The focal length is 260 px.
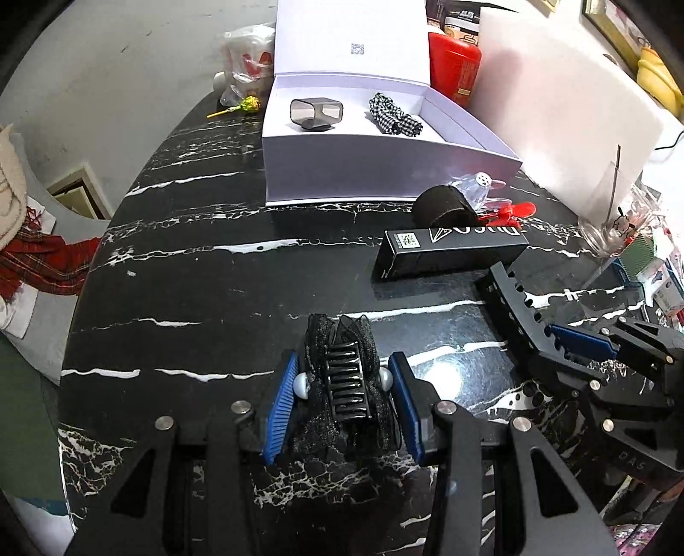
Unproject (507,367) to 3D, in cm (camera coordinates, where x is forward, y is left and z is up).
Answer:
(13.5, -10.4, -4.8)

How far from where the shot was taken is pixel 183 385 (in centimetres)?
11.4

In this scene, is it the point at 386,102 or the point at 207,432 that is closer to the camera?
the point at 207,432

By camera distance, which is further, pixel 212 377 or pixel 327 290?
pixel 327 290

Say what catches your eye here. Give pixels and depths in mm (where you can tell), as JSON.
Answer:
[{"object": "red mini fan", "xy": [508, 211], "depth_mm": 173}, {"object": "open white box", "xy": [384, 180], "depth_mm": 187}, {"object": "black marble table", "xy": [205, 273], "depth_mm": 152}, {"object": "smoky grey cube", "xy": [316, 113], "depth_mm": 233}, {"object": "white board", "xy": [564, 107]}, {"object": "glass jar", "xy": [616, 226]}]

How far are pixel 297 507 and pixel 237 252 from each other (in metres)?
0.15

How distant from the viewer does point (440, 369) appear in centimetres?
13.2

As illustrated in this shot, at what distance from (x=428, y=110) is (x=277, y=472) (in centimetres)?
43.1

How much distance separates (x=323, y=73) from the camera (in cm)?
26.2

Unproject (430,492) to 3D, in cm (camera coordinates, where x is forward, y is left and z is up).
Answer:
(9.6, -4.4, -10.1)

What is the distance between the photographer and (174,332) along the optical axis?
0.422 ft

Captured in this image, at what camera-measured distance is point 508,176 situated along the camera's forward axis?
190 mm

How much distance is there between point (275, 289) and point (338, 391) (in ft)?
0.25

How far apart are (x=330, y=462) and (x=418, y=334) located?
8.4 cm

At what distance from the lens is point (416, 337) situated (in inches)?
5.59

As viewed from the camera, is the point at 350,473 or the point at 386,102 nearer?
the point at 350,473

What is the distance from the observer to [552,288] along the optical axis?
174 mm

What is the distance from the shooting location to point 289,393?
9.7 cm
